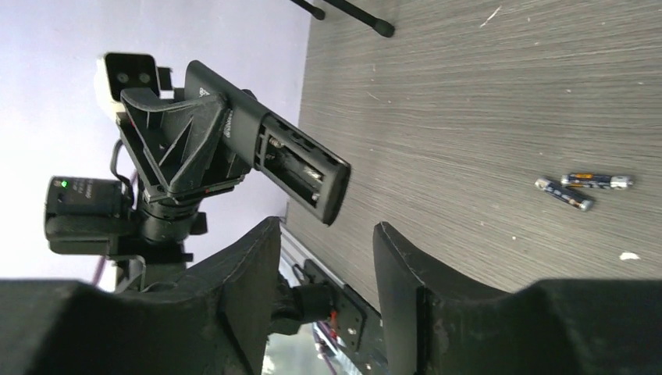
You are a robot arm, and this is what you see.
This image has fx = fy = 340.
Pixel column 202, row 28 — depth?
Somewhere near 0.645m.
How far are pixel column 363, row 312 and pixel column 16, row 267 from each other?
They're about 0.628m apart.
Pixel column 343, row 93 is how far from the camera?
It's about 0.564m away.
How much is the distance from pixel column 471, row 220 to pixel column 343, row 93?
approx 0.316m
Along the viewing direction, how far away is pixel column 628, row 183?
Pixel column 628, row 183 sits about 0.231m away.
Estimate the true distance between pixel column 202, row 28 and pixel column 198, row 167.
0.532m
From the camera, how far is pixel column 363, row 312?
About 0.497m.
